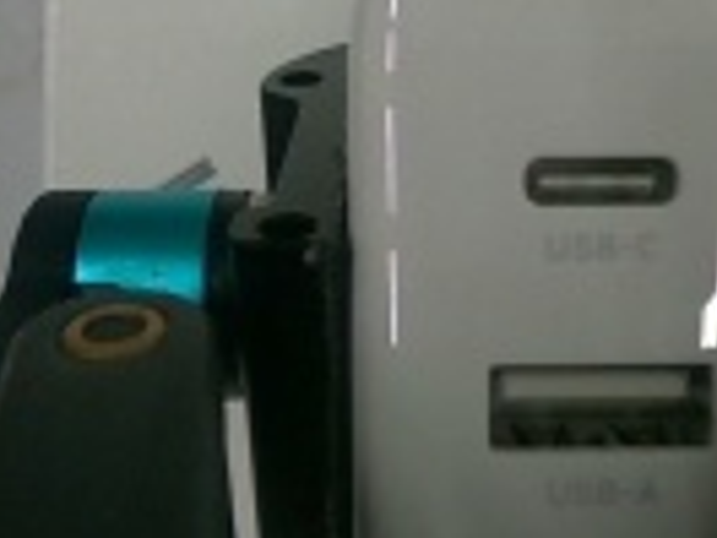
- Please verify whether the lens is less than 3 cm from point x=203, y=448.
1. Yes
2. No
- 2.
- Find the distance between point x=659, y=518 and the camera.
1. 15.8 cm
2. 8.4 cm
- 2.
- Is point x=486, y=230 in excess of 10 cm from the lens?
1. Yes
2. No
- 2.
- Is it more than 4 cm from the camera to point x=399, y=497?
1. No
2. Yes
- 2.
